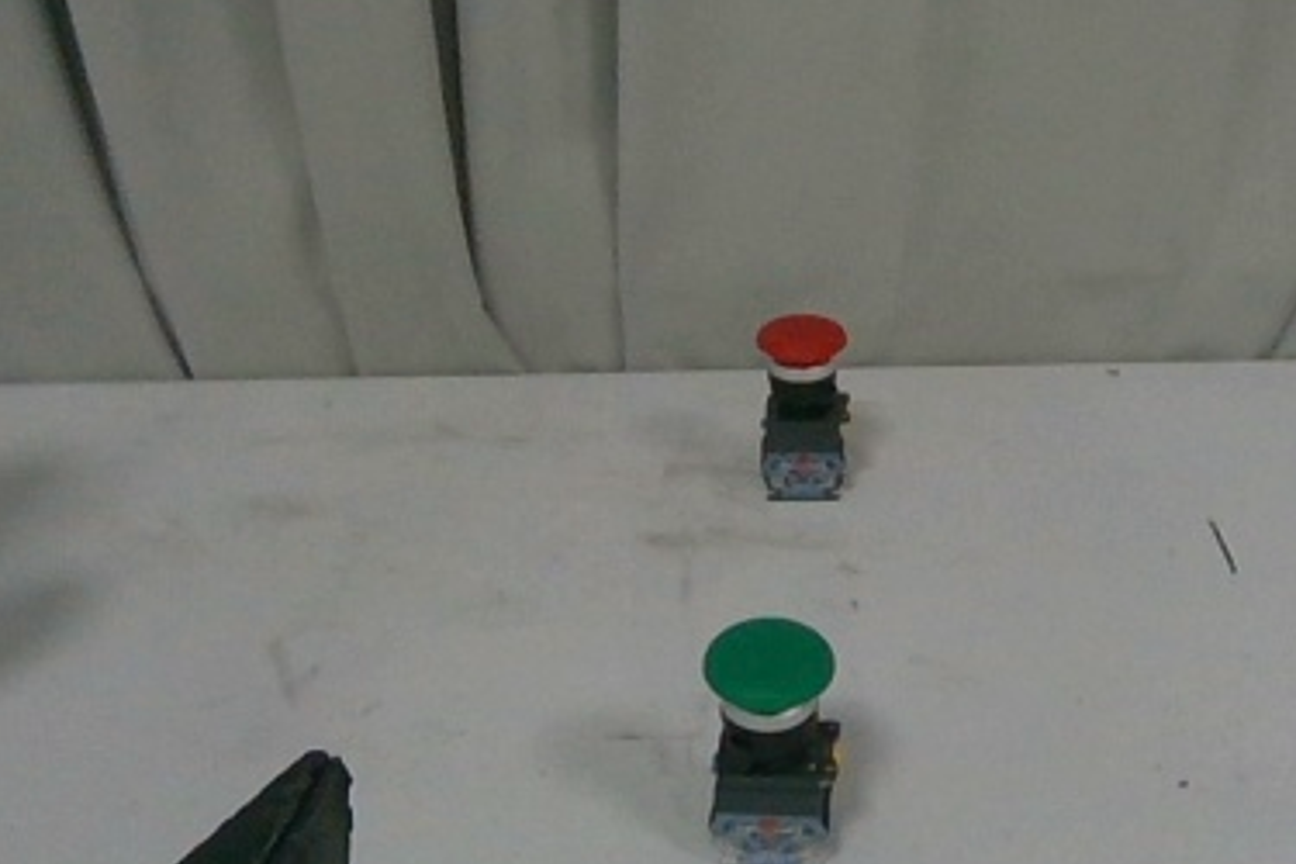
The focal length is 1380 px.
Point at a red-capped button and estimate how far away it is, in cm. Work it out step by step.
Pixel: (796, 343)
Edge pixels: (758, 342), (844, 342)
Size in pixels = 844 - 758 = 86 px
Real size ~ 3.6 cm
Depth = focal length * real size / size in pixels = 1380 * 3.6 / 86 = 57.8 cm
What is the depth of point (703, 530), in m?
0.592
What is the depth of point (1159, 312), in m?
0.689
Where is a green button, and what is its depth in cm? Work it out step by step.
Pixel: (765, 665)
Edge pixels: (703, 667), (834, 667)
Size in pixels = 834 - 703 = 131 px
Real size ~ 3.9 cm
Depth = focal length * real size / size in pixels = 1380 * 3.9 / 131 = 41.1 cm
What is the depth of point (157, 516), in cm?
61.2
